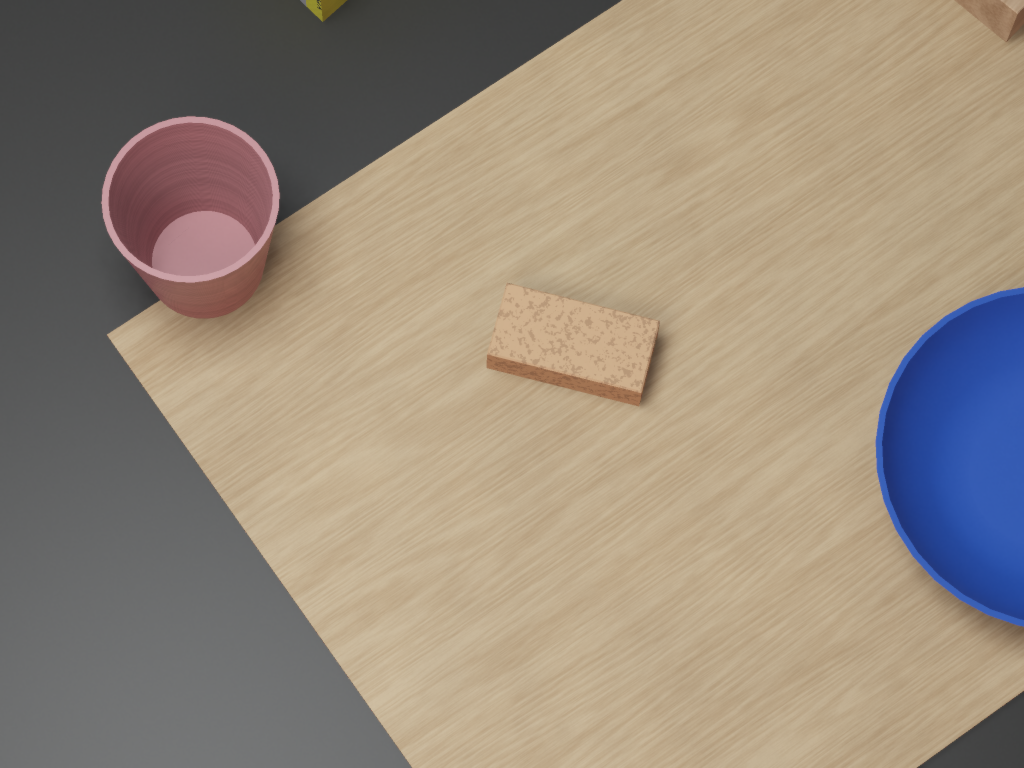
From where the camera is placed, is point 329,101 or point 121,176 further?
point 329,101

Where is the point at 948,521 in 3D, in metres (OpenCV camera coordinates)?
(0.202, 0.064, 1.483)

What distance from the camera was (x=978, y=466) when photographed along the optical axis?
58.88 inches

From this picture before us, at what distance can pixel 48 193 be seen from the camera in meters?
1.537

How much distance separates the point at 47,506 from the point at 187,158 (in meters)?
0.174

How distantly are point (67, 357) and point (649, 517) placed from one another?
28.4 centimetres

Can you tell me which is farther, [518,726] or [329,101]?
[329,101]

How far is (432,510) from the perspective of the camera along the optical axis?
58.64 inches

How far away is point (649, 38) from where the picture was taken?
5.129 ft

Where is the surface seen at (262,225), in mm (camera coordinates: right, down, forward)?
(-116, -74, 1491)

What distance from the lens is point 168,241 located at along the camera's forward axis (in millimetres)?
1524

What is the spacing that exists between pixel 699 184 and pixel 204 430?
26.5 cm

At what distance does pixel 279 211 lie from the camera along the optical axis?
5.038 feet

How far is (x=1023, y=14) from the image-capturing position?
1.547m

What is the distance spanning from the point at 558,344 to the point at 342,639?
169 mm

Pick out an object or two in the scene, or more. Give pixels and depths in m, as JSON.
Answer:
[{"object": "cup", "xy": [193, 213], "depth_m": 1.528}]

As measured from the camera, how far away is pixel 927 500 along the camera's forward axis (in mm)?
1482
